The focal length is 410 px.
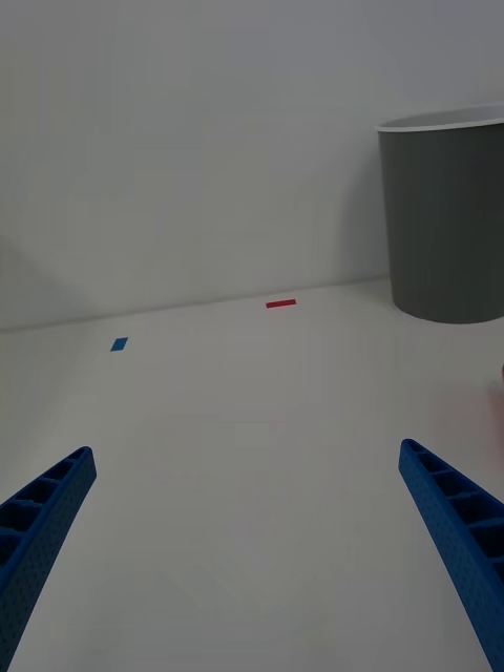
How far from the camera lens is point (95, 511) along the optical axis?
325 millimetres

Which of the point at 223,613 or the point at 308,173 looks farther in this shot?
the point at 308,173

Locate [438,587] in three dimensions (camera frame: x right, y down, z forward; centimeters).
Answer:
(11.3, 14.9, 24.5)

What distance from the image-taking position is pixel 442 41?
0.51 m

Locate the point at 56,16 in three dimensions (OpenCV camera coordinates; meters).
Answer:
(-0.225, -0.373, 0.474)

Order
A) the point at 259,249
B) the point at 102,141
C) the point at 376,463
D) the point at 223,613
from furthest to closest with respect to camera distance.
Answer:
the point at 259,249
the point at 102,141
the point at 376,463
the point at 223,613

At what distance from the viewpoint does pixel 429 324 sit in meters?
0.52

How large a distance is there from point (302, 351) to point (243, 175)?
263mm

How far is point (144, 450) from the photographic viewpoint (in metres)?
0.38

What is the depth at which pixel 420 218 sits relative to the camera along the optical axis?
470mm

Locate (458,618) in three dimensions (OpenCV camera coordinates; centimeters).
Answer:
(11.6, 15.7, 22.9)

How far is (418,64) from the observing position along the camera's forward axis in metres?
0.52

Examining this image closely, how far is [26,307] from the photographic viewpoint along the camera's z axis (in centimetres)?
66.4

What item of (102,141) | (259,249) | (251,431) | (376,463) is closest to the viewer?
(376,463)

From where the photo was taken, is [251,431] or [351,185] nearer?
[251,431]

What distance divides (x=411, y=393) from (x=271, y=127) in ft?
1.26

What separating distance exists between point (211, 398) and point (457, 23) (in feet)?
1.77

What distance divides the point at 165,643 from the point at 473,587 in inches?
8.39

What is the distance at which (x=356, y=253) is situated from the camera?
2.112ft

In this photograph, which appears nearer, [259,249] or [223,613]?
[223,613]

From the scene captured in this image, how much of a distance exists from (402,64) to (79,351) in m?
0.57

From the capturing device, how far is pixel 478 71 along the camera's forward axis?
1.720ft

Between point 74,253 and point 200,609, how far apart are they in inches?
20.85
